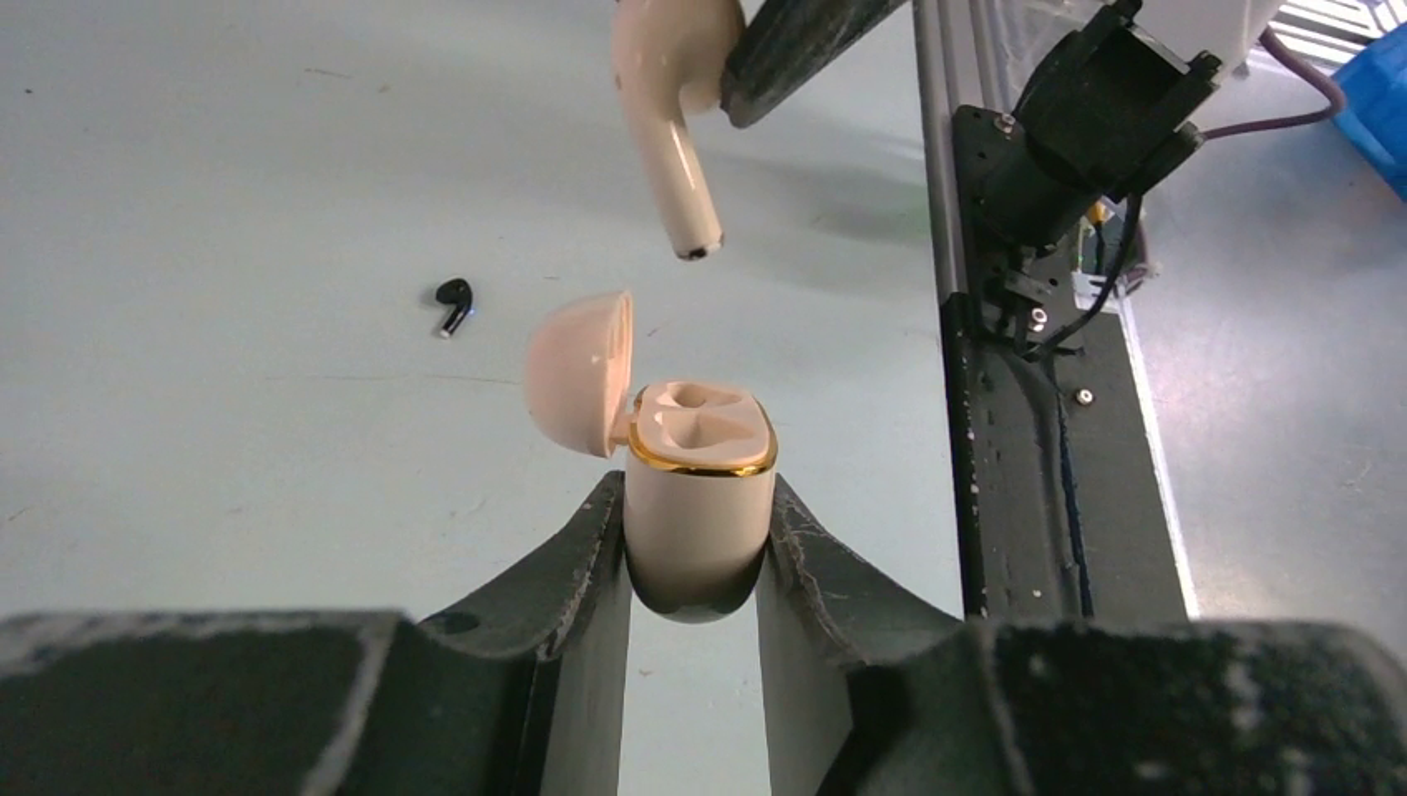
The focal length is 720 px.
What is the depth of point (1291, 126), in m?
0.607
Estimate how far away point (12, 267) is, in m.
0.335
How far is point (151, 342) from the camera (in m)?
0.333
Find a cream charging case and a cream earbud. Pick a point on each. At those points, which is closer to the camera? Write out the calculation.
Cream charging case: at (696, 435), depth ≈ 10.8 cm
Cream earbud: at (671, 33), depth ≈ 7.3 cm
Depths: 7.3 < 10.8
Closer to the camera: cream earbud
